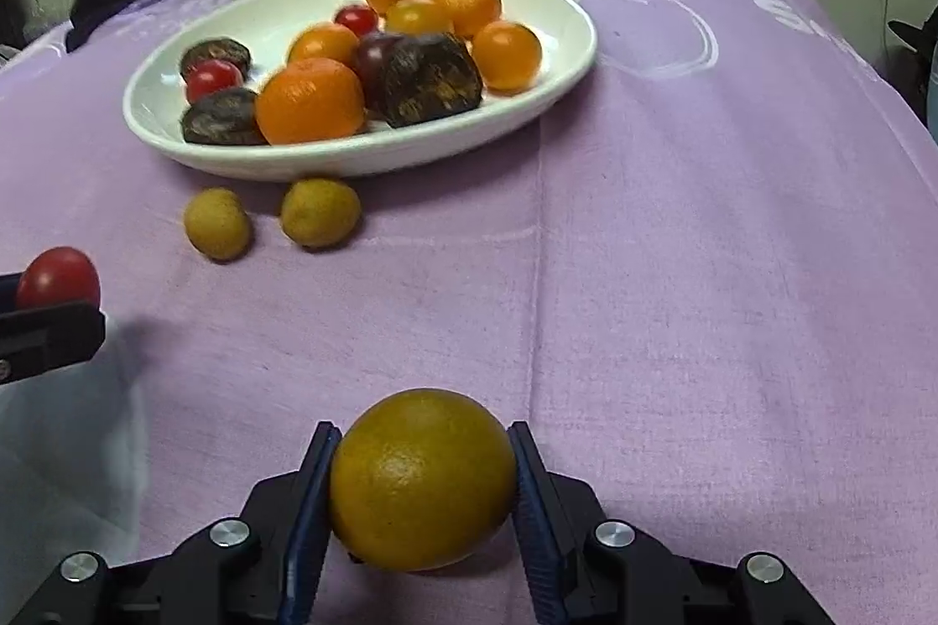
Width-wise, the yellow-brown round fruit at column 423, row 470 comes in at 3.7 cm.
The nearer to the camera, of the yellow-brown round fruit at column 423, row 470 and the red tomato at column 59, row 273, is the yellow-brown round fruit.
